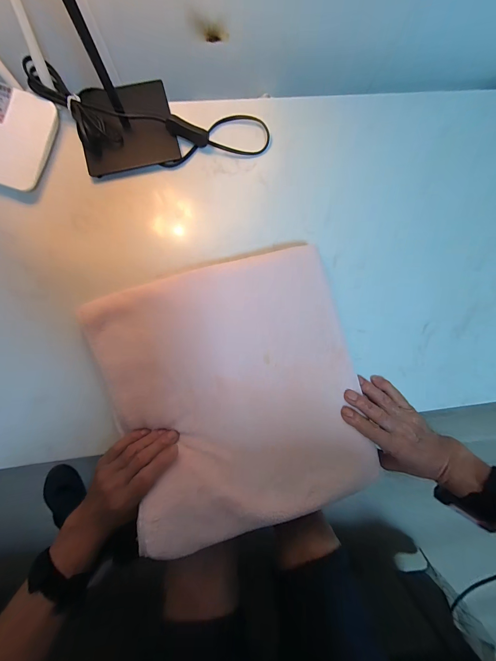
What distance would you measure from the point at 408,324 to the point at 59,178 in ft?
1.801

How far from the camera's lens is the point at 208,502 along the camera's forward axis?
1.047 ft

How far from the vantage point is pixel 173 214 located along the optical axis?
0.384 meters

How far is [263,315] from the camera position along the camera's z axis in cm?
35.8

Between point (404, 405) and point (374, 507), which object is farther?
point (374, 507)

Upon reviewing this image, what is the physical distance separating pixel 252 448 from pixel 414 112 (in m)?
0.554

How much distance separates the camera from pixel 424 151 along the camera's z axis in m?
0.405

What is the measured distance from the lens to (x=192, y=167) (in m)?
0.386

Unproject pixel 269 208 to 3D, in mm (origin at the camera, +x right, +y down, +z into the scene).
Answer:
(32, -184, 399)

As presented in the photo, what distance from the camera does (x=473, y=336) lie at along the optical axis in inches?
16.22

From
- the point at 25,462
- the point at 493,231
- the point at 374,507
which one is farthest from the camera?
the point at 374,507

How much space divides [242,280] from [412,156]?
33.0 cm

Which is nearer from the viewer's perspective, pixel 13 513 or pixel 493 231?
pixel 493 231

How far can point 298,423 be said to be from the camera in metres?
0.357

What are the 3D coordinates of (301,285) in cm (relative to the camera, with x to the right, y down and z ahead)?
(7.4, -6.2, 36.2)

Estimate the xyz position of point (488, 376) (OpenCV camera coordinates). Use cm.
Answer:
(38.2, 7.3, 41.8)

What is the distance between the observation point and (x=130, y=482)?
0.989 ft

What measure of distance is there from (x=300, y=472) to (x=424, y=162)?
49.4 cm

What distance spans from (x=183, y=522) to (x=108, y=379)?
0.196 m

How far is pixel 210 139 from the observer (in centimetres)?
38.2

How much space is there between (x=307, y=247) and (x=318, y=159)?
0.145m

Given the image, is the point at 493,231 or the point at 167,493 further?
the point at 493,231

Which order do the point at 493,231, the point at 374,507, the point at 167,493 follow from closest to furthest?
the point at 167,493, the point at 493,231, the point at 374,507
